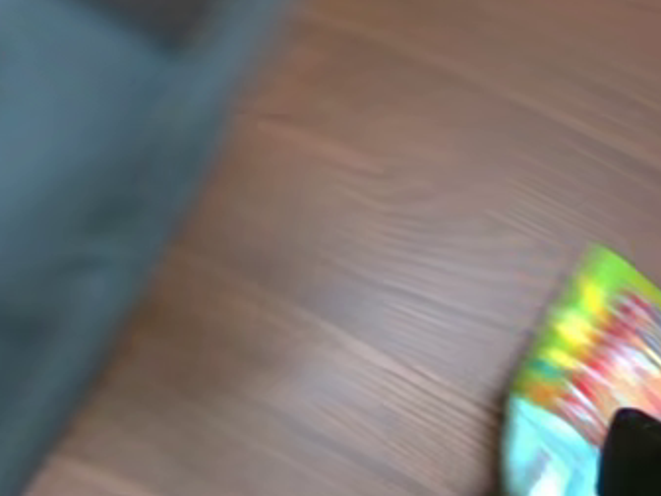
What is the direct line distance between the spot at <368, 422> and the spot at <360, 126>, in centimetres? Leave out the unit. 21.5
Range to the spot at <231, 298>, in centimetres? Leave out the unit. 46.2
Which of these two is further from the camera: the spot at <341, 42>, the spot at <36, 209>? spot at <341, 42>
